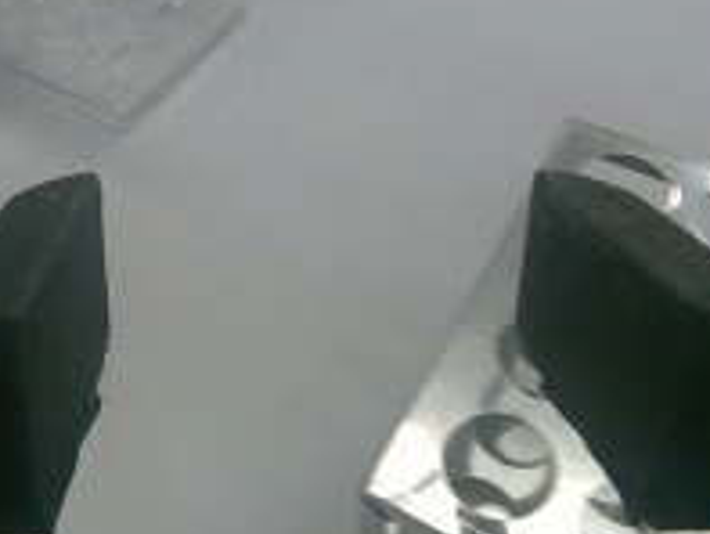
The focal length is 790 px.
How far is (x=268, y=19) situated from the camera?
1.056ft

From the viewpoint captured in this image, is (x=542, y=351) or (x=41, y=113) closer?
(x=542, y=351)

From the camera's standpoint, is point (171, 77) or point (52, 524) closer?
point (52, 524)

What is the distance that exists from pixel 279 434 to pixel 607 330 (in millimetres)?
141

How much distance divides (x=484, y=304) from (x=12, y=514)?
10.2cm

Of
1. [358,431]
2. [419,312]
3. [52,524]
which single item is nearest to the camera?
[52,524]

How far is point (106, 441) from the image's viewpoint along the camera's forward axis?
21.3cm

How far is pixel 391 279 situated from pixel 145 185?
92 mm

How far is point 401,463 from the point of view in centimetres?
13.7

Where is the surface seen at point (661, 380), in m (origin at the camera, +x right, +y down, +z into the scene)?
(0.029, 0.011, 0.081)

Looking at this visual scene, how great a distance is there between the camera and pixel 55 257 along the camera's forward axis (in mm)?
80

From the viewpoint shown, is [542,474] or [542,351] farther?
[542,474]

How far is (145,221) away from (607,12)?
203mm

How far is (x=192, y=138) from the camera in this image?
28.1cm

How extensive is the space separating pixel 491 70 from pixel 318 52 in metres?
0.07

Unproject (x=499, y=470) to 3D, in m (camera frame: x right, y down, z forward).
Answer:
(0.024, 0.034, 0.137)

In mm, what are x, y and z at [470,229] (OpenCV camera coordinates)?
(36, -12, 259)

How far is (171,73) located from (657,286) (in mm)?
246

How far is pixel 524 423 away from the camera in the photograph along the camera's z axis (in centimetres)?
14.2

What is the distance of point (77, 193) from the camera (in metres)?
0.09

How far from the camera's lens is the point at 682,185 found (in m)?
0.17

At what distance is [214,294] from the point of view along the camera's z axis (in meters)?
0.24

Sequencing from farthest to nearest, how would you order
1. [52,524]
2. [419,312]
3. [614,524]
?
1. [419,312]
2. [614,524]
3. [52,524]
